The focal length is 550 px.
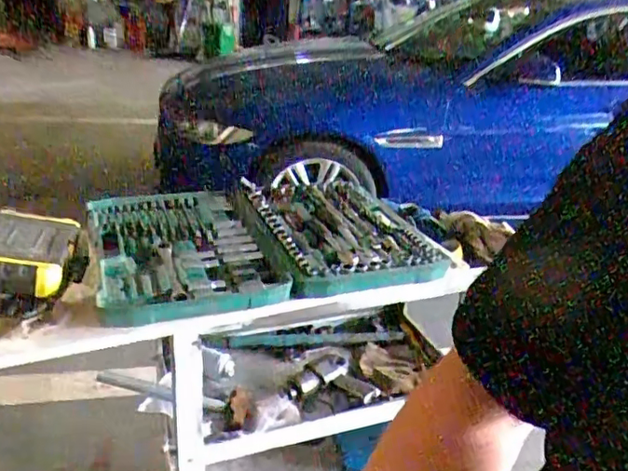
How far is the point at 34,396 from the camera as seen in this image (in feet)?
6.026

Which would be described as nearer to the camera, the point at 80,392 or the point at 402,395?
the point at 402,395

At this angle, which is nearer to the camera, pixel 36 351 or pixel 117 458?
pixel 36 351

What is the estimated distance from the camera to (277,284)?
95.6cm

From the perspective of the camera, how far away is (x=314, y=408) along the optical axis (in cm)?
127.5

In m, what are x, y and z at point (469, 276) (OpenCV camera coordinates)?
(0.325, 0.087, 1.159)

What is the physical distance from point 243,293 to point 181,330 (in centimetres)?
12.1

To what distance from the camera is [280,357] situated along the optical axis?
1427 mm

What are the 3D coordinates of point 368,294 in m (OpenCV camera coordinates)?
(0.103, 0.112, 1.042)

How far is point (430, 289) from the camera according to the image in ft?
3.688

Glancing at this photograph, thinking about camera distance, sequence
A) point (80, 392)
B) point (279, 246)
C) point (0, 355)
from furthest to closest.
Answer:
point (80, 392), point (279, 246), point (0, 355)

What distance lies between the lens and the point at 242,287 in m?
0.959

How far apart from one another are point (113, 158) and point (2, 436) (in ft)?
4.046

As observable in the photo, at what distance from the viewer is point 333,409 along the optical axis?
1279 millimetres

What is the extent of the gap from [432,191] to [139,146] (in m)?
0.730

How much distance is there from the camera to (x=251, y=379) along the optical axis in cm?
134.9

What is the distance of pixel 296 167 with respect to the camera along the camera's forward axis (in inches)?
98.18

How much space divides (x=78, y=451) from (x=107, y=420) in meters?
0.163

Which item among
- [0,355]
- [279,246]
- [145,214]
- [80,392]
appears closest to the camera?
[0,355]

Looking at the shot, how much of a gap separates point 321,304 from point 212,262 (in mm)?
219

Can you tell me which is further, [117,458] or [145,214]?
[117,458]

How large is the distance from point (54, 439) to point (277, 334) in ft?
3.229

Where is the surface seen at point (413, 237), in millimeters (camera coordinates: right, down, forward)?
(206, 5, 1148)
